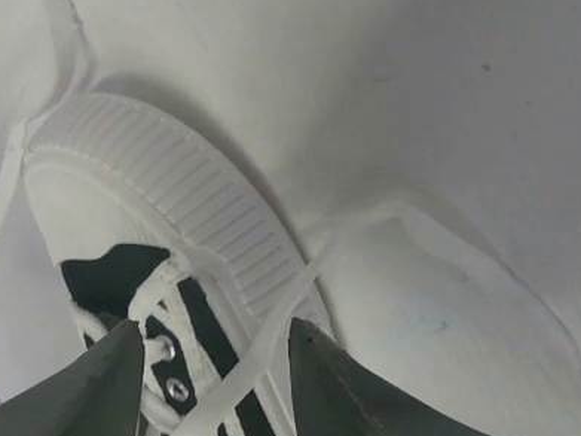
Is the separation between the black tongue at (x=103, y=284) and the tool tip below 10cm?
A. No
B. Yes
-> B
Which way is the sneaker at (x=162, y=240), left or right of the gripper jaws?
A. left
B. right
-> A
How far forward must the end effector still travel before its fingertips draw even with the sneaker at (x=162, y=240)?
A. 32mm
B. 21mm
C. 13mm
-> A
